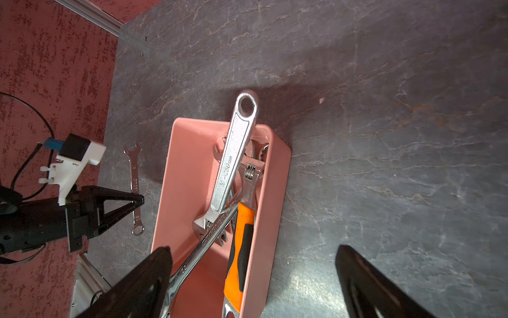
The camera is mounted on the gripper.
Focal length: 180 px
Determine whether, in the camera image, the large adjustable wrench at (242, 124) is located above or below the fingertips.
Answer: above
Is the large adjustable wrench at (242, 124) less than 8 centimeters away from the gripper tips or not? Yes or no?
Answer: no
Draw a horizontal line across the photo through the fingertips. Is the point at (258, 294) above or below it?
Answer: below
